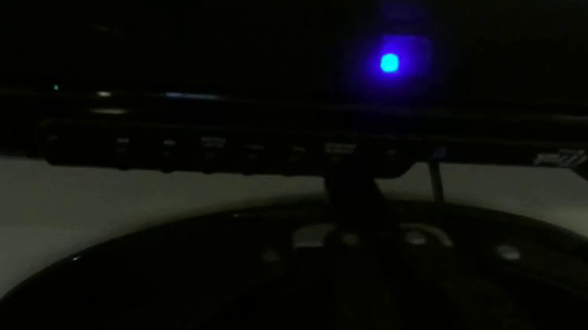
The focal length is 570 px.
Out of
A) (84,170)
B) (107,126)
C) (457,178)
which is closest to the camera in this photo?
(107,126)

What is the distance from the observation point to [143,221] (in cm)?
28.2

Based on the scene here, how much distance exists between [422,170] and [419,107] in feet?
0.389

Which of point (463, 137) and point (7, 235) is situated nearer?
point (463, 137)

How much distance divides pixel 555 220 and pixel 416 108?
0.191 metres

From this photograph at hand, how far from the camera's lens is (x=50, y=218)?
0.891 ft

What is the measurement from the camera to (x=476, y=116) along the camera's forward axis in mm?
182

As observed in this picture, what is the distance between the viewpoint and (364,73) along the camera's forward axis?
175 millimetres

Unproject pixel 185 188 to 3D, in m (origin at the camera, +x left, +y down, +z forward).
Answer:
(0.054, 0.012, 0.276)

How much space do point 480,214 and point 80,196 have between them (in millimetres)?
205

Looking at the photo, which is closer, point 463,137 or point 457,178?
point 463,137

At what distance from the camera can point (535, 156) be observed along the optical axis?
19.3 cm

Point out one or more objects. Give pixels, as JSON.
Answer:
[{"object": "speaker", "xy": [187, 23]}]

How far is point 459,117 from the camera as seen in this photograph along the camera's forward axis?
18.1 cm

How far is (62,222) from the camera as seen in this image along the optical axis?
27.4cm

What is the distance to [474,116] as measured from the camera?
0.182 metres

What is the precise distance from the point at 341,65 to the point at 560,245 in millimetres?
214

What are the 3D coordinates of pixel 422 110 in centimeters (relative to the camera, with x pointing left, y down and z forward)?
(-3.9, -1.7, 17.8)
